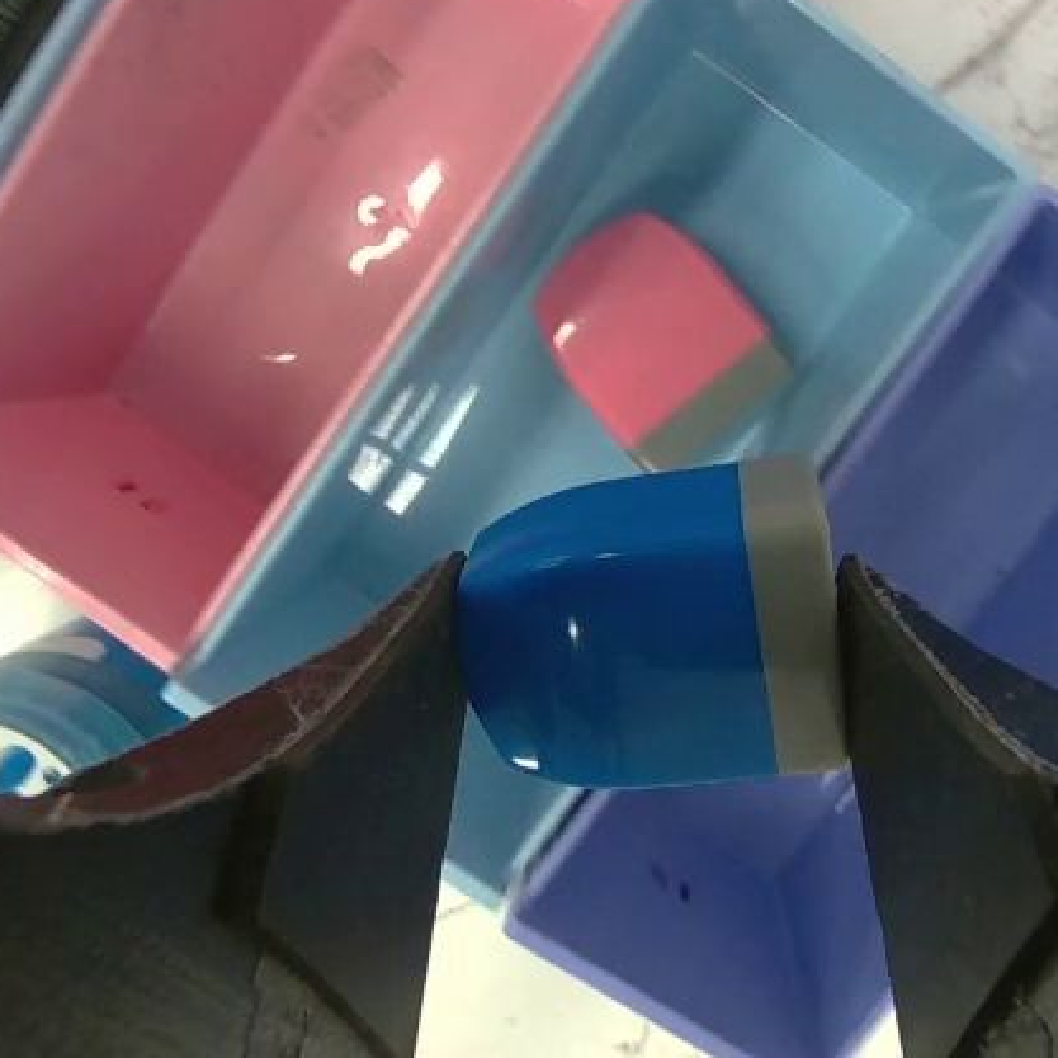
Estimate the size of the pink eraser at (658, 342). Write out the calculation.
Physical span: about 5.3 cm
Opposite edges: (573, 248), (731, 423)
Apparent span = sqrt((731 - 573)^2 + (423 - 248)^2) = 236 px
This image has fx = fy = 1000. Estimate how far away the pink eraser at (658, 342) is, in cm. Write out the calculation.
Distance = focal length * physical span / apparent span = 1000 * 5.3 / 236 = 22.5 cm
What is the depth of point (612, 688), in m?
0.13
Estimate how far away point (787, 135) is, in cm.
23.5
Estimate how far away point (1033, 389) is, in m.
0.24
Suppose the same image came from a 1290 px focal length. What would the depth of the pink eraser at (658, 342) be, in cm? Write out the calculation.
Distance = focal length * physical span / apparent span = 1290 * 5.3 / 236 = 29.0 cm
